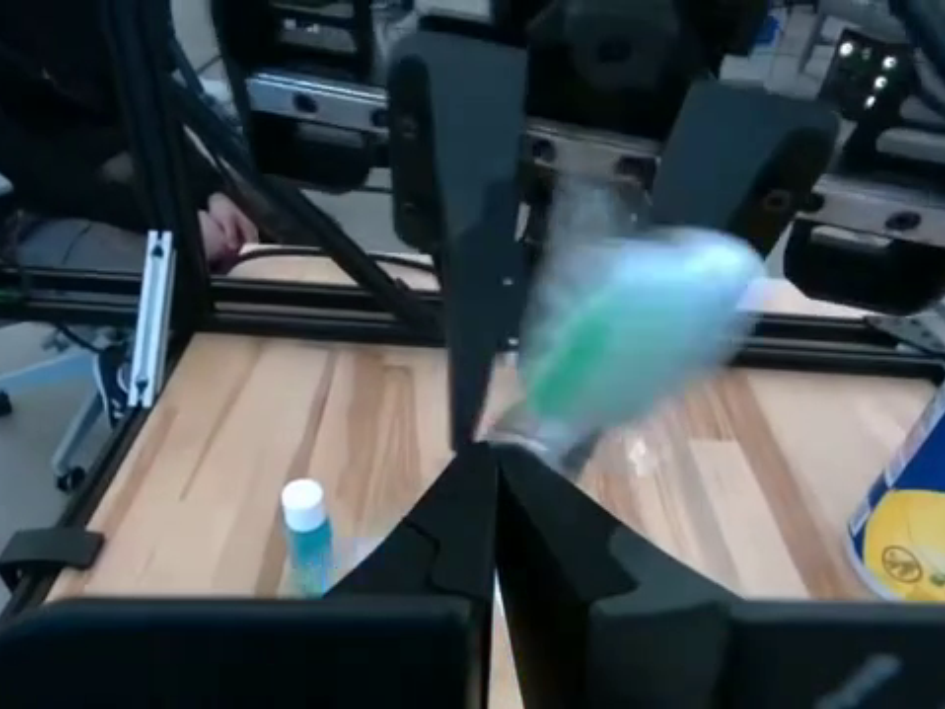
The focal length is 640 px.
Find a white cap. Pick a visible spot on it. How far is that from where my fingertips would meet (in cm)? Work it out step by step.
Where the fingertips would meet: pixel (494, 468), depth ≈ 10.9 cm
White cap: pixel (302, 492), depth ≈ 36.3 cm
Forward = object depth - fingertip depth = 36.3 - 10.9 = 25.4 cm
Right of the fingertips ≈ -8.4 cm
Down from the fingertips ≈ 5.7 cm
Total distance = √(forward² + right² + down²) = √(25.4² + (-8.4)² + 5.7²) = 27.4 cm
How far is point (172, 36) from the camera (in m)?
0.48
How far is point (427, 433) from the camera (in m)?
0.53
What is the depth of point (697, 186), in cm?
12.6
